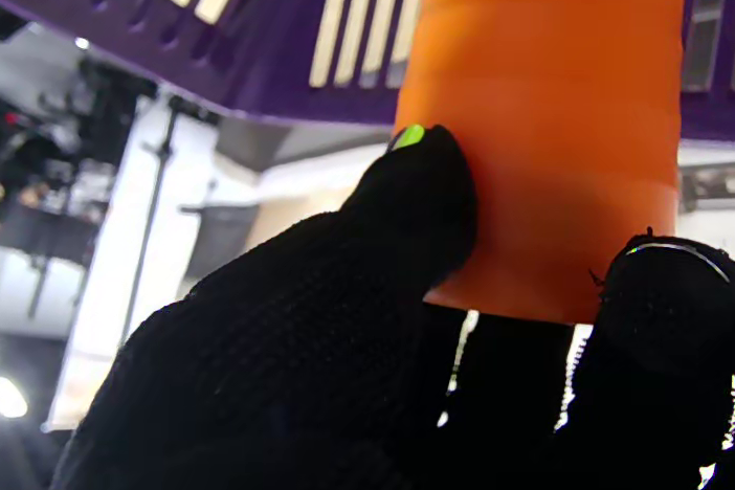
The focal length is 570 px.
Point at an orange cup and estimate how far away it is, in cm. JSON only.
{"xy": [551, 96], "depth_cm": 11.8}
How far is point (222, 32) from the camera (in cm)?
35.9
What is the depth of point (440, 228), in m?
0.100
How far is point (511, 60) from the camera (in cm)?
12.0
